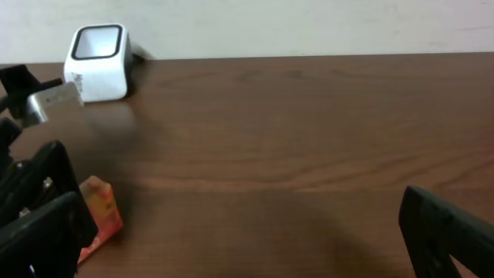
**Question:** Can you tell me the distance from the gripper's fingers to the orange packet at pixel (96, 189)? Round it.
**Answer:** 0.19 metres.

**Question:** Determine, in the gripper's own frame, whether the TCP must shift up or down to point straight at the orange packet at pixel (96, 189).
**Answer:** Down.

